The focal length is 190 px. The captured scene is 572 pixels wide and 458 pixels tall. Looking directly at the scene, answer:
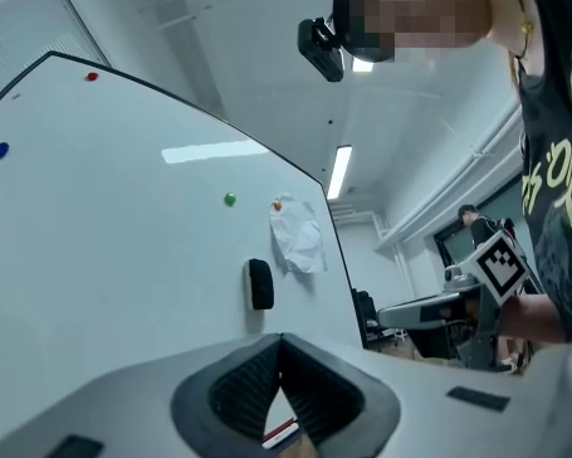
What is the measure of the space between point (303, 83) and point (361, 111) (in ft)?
2.74

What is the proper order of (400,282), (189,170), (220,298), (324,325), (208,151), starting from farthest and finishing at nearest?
(400,282)
(324,325)
(208,151)
(189,170)
(220,298)

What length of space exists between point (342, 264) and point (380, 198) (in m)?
3.56

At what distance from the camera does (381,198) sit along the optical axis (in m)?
3.79

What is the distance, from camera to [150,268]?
10.67 inches

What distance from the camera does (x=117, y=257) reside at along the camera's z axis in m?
0.24

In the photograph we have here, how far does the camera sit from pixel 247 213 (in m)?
0.49

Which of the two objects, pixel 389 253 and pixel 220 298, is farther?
pixel 389 253

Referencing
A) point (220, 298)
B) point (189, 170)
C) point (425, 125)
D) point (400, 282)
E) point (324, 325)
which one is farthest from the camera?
point (400, 282)

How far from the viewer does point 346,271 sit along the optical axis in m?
0.81

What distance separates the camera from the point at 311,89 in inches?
78.34

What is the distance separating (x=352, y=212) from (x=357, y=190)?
0.44 m

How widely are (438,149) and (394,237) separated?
1.66 m

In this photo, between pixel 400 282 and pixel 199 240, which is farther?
pixel 400 282

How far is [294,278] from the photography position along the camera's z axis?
53.7 centimetres

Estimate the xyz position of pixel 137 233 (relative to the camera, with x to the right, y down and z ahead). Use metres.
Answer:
(-0.254, 0.004, 0.275)

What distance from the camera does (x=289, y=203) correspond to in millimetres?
657

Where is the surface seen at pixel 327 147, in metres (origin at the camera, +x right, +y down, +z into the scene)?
(0.631, -1.237, 2.777)

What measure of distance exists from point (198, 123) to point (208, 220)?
0.30 m

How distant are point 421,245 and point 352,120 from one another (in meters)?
2.42

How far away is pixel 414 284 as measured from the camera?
3237mm

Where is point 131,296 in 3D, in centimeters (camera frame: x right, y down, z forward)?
(-24.0, 10.1, 23.3)
